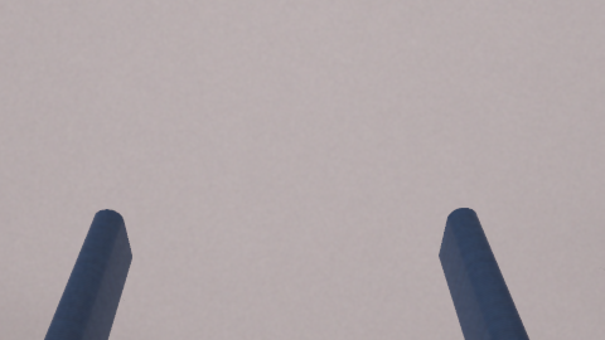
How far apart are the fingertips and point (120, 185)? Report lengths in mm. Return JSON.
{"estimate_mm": 148}
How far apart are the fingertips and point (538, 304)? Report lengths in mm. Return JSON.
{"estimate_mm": 249}
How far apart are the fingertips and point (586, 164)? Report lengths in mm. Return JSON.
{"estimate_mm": 182}
